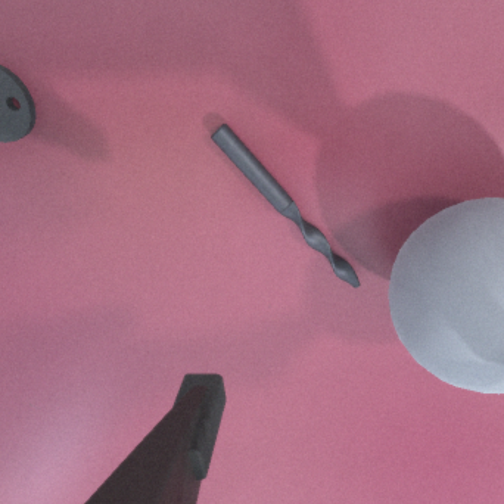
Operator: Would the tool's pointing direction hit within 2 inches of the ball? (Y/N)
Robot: Y
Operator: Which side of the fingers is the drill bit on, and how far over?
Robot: left 1.0 inches
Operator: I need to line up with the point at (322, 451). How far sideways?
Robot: left 0.4 inches
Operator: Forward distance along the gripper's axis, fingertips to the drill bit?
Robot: approximately 2.3 inches
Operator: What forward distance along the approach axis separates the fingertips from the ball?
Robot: approximately 0.6 inches
